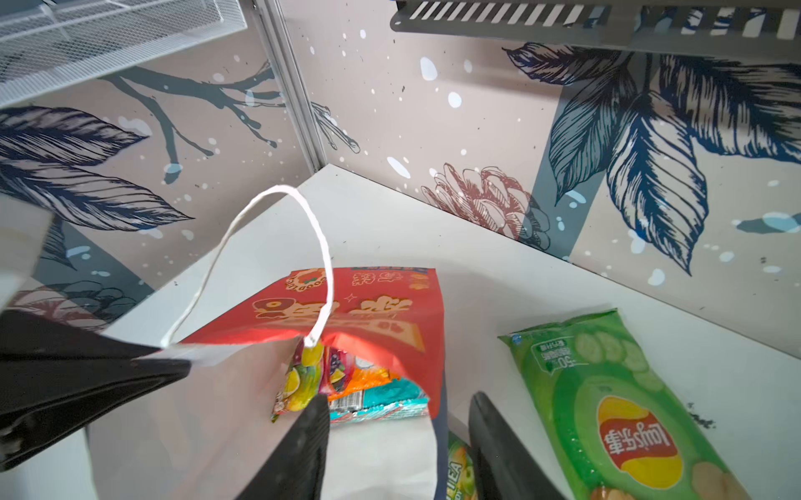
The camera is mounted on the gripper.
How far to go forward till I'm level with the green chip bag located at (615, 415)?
Roughly 12.5cm
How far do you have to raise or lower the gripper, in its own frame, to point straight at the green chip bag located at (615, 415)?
19.5cm down
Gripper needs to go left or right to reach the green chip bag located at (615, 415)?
Right
